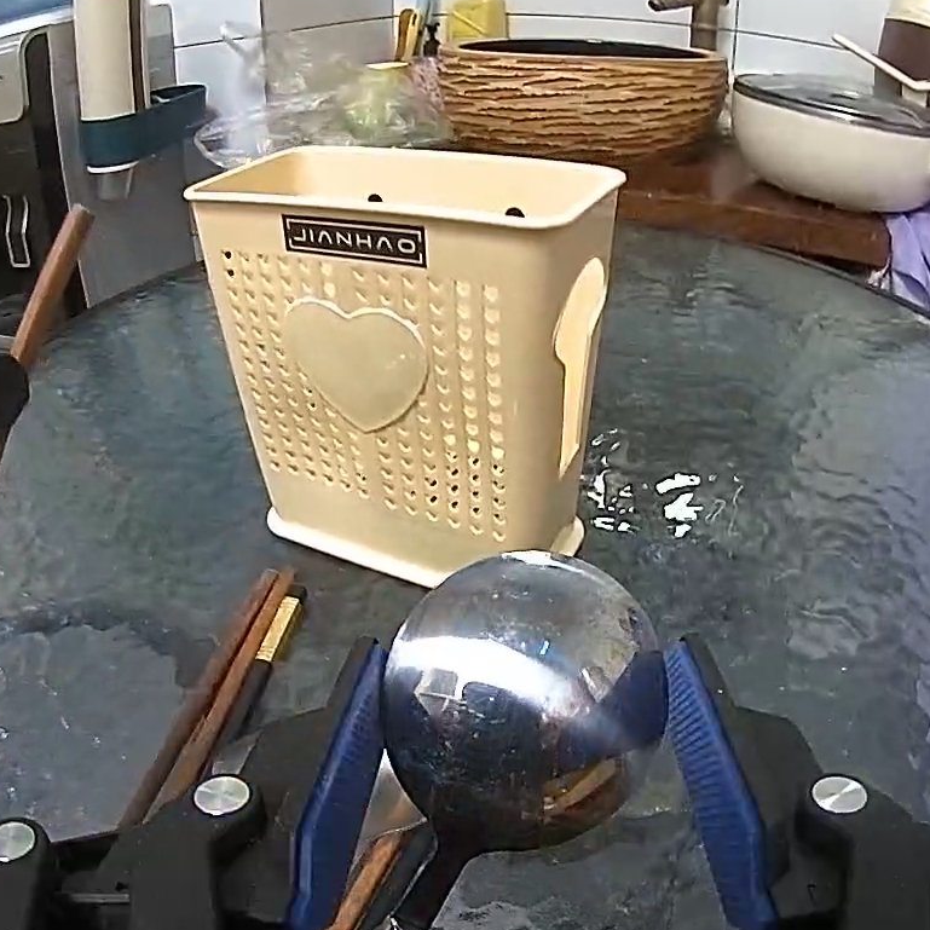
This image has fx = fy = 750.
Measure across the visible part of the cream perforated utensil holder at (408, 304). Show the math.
Actual span: about 16.8 cm
Edge pixels: (365, 564), (408, 151)
Apparent span = sqrt((408 - 365)^2 + (564 - 151)^2) = 415 px
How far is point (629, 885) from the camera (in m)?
0.195
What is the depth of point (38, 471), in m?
0.357
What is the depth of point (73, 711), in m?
0.235
